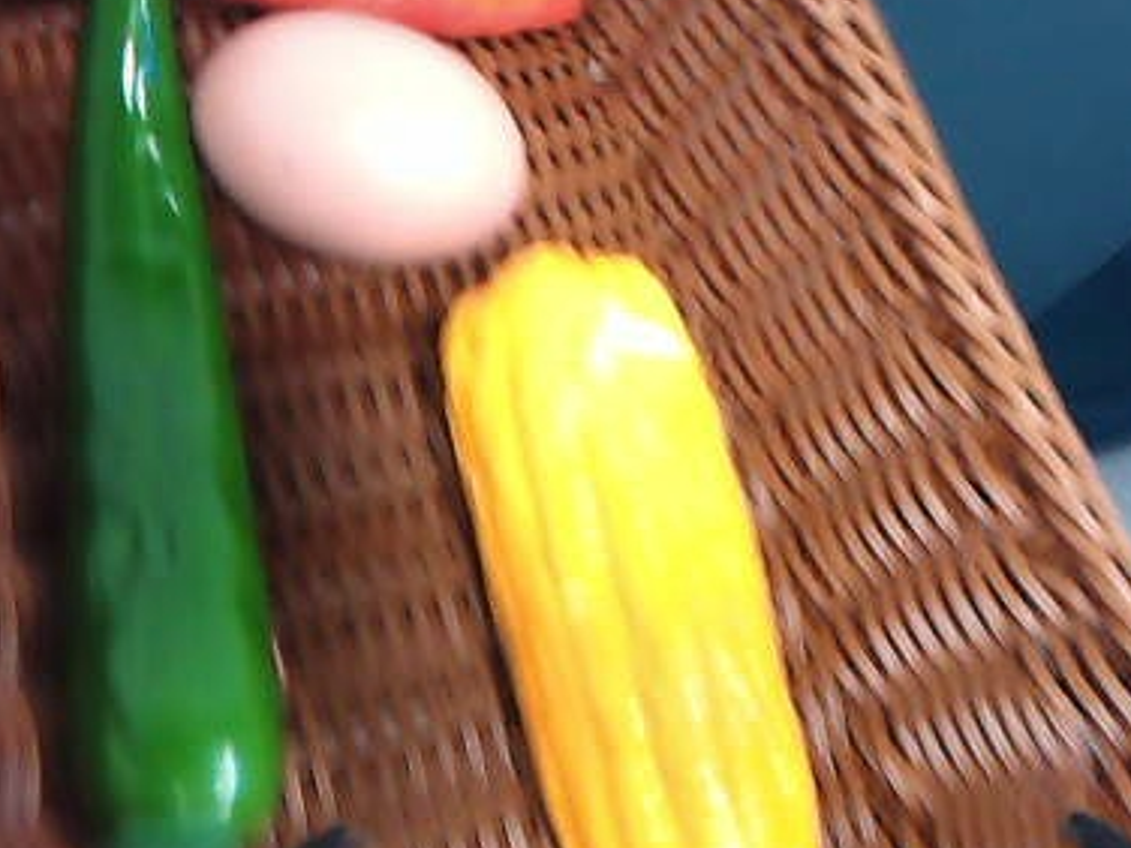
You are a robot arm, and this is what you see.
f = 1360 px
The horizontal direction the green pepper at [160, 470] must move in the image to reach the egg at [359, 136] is right.
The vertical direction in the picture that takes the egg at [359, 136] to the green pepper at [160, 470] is down.
